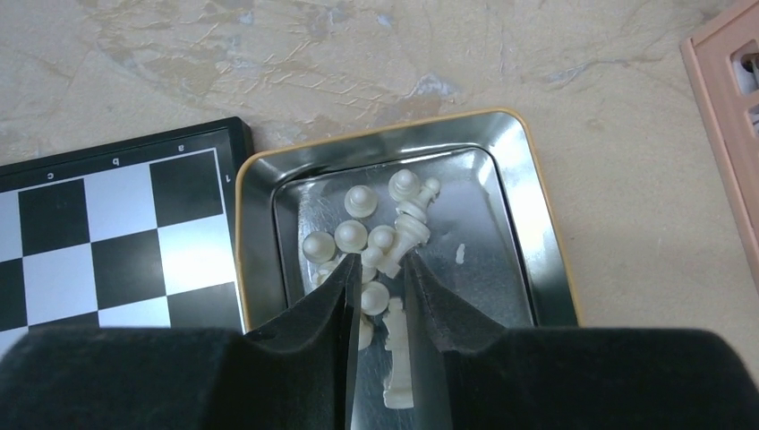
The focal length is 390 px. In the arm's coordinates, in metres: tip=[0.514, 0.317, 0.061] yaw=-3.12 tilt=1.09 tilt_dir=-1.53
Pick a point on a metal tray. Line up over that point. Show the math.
Metal tray: at (467, 148)
Where the gripper would land: (385, 266)
Error right in the image ~ 0.040 m
Error up in the image ~ 0.059 m
Image right, in the arm's axes = (cos(yaw), sin(yaw)) = (cos(-3.12), sin(-3.12)) = (-1.000, -0.022)
Image up, in the arm's axes = (-sin(yaw), cos(yaw)) = (0.022, -1.000)
Move = error right * image right + error up * image up = 0.040 * (-1.000, -0.022) + 0.059 * (0.022, -1.000) = (-0.039, -0.060) m
New position = tip + move = (0.514, 0.317) + (-0.039, -0.060) = (0.475, 0.257) m
Distance to move = sqrt((-0.039)**2 + (-0.060)**2) = 0.072 m
Lined up before the move (within 0.02 m)? 0.072 >= 0.02, so no
